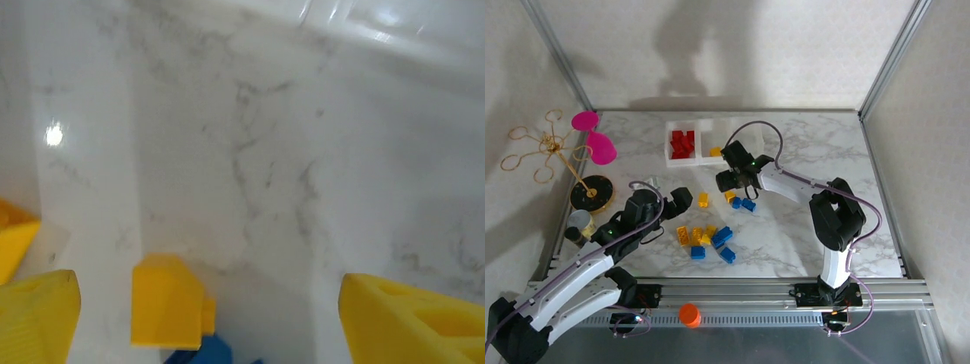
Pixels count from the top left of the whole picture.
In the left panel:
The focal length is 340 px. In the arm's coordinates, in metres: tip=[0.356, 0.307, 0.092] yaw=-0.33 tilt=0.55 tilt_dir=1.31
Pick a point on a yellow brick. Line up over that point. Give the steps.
Yellow brick: at (166, 301)
Where the gripper would land: (217, 248)
Offset right in the picture: about -0.021 m
Offset up in the picture: about -0.017 m
Picture right, in the arm's axes = (cos(yaw), sin(yaw)) = (cos(-0.33), sin(-0.33)) = (0.946, -0.324)
Picture up, in the arm's axes = (-sin(yaw), cos(yaw)) = (0.324, 0.946)
Move = offset right * picture right + offset up * picture up = -0.021 * (0.946, -0.324) + (-0.017) * (0.324, 0.946) = (-0.025, -0.009) m
Target = tip + move = (0.356, 0.307) + (-0.025, -0.009) = (0.331, 0.298) m
Length of the move = sqrt((-0.025)^2 + (-0.009)^2) = 0.027 m
Lined up already (within 0.02 m)? 0.027 >= 0.02, so no
